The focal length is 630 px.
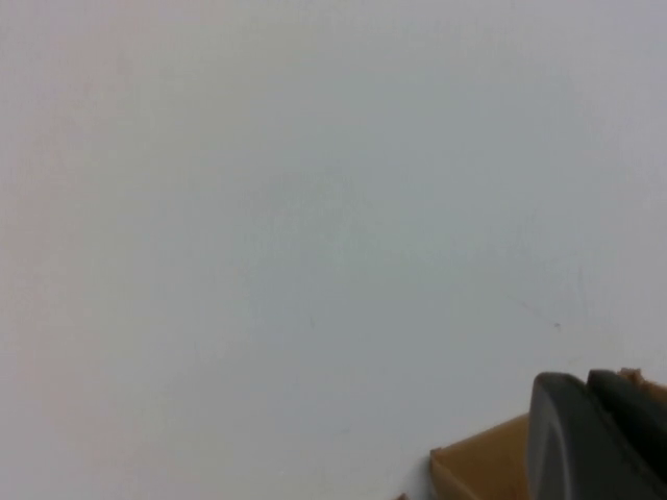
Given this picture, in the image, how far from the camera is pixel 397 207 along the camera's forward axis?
0.57m

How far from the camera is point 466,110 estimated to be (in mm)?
589

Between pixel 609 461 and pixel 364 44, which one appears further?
pixel 364 44

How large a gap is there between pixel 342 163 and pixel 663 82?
1.210 feet

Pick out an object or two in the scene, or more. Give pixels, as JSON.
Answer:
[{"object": "box", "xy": [479, 470]}]

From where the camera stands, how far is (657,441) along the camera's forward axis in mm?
87

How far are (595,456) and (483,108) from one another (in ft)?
1.81

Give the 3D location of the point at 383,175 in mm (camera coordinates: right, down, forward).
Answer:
(48, -75, 563)

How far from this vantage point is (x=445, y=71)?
582 mm

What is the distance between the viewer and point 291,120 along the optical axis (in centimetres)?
53.7

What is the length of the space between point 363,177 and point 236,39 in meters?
0.16

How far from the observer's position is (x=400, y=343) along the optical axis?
1.870 feet

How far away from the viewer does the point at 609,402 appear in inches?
3.85

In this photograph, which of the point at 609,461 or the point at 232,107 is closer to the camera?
the point at 609,461

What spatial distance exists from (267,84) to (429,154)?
16.0 centimetres

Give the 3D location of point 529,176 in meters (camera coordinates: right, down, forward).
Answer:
(0.194, -0.080, 0.612)

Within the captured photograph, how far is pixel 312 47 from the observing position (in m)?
0.54
